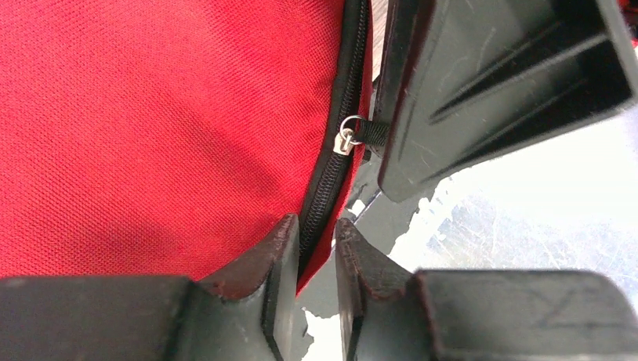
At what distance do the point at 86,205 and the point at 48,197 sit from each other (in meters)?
0.013

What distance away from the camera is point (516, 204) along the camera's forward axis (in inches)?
12.87

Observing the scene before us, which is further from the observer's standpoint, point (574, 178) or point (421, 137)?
point (574, 178)

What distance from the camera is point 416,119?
112 mm

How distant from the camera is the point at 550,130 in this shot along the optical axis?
0.338 ft

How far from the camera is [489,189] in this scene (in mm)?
315

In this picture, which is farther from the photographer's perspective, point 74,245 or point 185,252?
point 185,252

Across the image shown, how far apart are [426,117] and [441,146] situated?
13 mm

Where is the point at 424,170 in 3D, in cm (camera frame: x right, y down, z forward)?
(3.9, -0.4, 12.4)

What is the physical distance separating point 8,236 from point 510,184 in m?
0.361

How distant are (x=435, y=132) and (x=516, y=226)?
0.270 metres

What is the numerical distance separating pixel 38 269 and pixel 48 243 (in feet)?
0.036

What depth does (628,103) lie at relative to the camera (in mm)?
90

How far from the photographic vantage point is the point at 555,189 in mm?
342

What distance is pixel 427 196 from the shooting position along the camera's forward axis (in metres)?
0.293

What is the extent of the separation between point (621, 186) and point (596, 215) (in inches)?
1.87

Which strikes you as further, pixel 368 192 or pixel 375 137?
pixel 368 192

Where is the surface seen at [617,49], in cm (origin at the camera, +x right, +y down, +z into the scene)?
(7.6, -3.3, 8.5)

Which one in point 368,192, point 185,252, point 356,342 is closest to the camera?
point 356,342

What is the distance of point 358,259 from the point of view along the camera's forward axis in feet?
0.307

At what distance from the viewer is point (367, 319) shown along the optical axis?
0.068m

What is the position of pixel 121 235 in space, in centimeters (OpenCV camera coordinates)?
(-8.6, 2.4, 14.7)

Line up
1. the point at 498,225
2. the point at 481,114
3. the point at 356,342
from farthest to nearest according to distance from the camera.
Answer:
the point at 498,225 → the point at 481,114 → the point at 356,342
